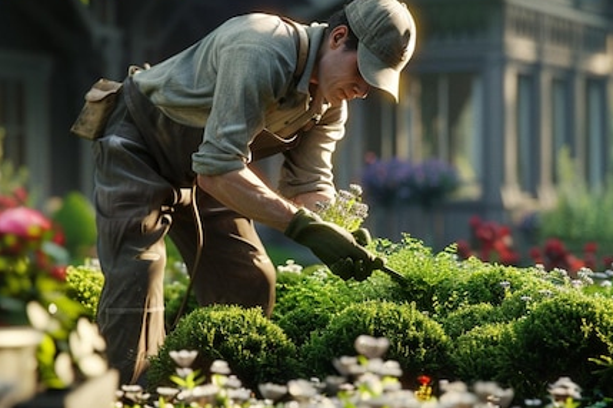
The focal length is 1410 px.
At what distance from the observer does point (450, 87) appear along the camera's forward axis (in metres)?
18.0

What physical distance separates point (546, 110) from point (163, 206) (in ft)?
44.0

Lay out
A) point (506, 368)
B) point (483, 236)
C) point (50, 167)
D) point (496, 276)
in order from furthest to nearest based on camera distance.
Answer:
point (50, 167) > point (483, 236) > point (496, 276) > point (506, 368)

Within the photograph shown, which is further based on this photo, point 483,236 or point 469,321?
point 483,236

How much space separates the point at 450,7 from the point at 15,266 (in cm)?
1450

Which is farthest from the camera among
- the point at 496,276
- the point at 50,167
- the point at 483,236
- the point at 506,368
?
the point at 50,167

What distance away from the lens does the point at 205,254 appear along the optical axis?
6.07 m

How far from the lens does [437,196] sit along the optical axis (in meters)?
16.6

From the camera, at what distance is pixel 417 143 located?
1779cm

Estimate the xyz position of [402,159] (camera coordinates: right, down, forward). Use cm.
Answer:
(118, -56, 1745)

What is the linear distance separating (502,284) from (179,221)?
1422 mm

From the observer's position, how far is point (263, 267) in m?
6.06

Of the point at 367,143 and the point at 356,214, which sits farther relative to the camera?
the point at 367,143

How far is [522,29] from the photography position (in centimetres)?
1821

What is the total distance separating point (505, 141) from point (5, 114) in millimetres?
6014

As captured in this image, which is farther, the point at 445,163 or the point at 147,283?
the point at 445,163

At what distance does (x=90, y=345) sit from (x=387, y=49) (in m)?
1.98

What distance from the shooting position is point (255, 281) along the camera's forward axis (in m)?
6.06

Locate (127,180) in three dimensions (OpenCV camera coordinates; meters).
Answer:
(-0.71, -0.09, 5.63)

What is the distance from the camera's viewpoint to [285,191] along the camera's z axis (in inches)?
237

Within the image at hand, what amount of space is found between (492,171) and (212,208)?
11.6m

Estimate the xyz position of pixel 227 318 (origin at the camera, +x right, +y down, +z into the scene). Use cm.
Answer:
(-31, 45, 550)

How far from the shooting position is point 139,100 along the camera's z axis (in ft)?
18.9
